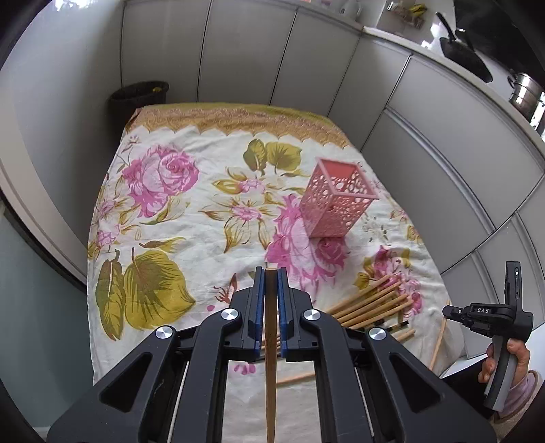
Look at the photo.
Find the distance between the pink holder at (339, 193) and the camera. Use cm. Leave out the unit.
25.0
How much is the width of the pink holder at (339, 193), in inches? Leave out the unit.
3.8
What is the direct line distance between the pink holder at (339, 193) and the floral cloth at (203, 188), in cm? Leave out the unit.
21.5
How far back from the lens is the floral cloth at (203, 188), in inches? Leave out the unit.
13.1
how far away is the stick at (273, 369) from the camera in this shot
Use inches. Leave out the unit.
4.3
